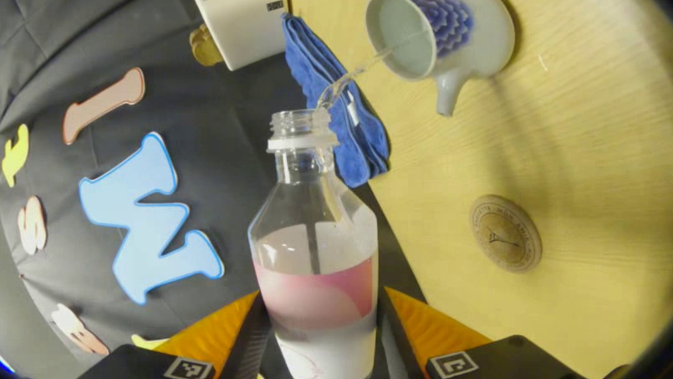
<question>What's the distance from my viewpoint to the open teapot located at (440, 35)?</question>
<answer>10.4cm</answer>
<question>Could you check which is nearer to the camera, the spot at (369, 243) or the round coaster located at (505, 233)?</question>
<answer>The spot at (369, 243)</answer>
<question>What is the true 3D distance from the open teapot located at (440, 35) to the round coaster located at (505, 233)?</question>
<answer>23.1cm</answer>
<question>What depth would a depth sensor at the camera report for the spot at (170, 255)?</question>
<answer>49.7cm</answer>
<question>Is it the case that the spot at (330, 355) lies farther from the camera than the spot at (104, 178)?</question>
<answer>No</answer>
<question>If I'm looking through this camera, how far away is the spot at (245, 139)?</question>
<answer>53.9cm</answer>
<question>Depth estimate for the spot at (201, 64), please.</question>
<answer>54.0cm</answer>
